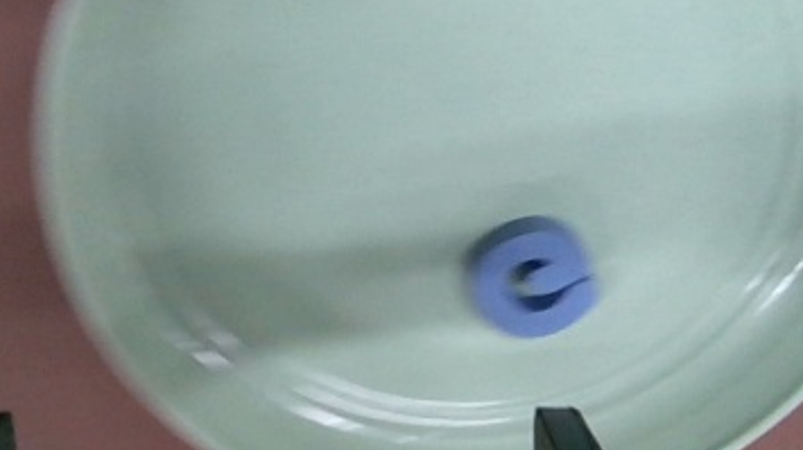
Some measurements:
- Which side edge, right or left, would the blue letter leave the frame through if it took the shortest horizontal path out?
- Right
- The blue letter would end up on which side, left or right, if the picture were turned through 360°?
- Right
